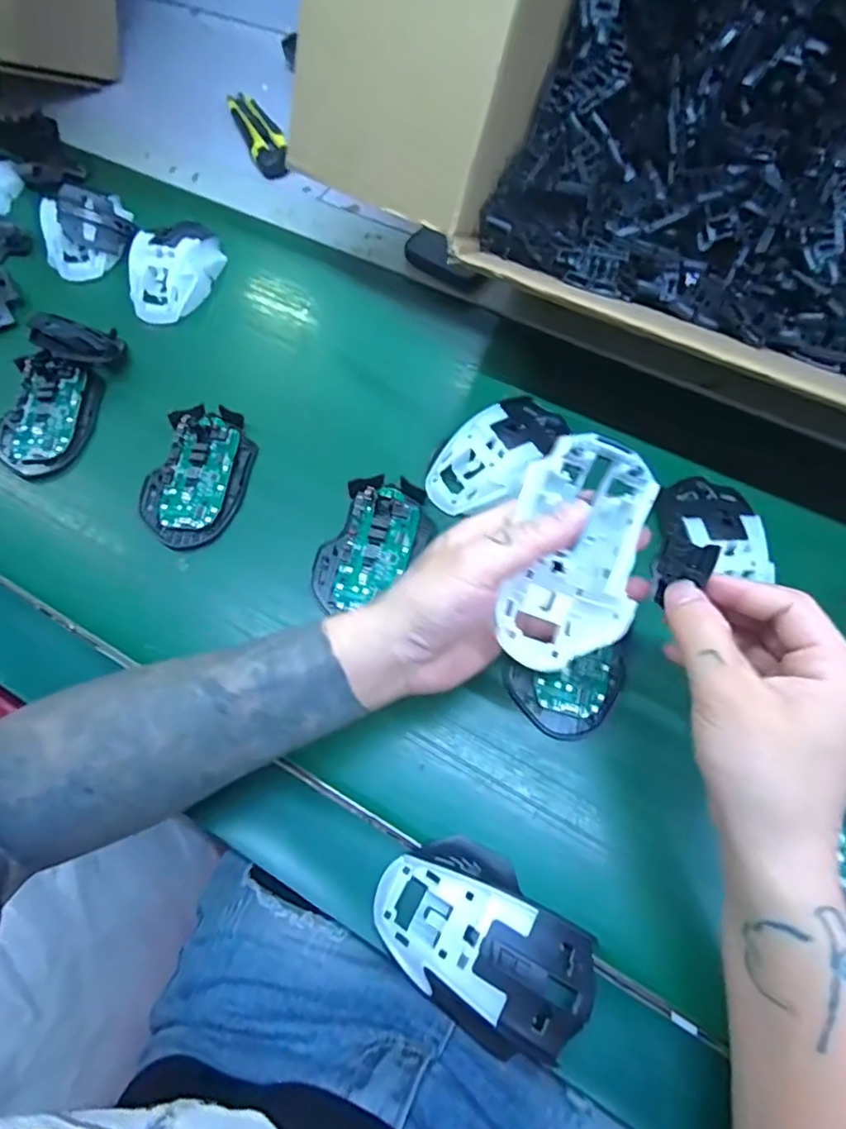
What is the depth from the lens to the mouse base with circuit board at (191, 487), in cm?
42.1
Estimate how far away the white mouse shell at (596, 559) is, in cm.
28.6
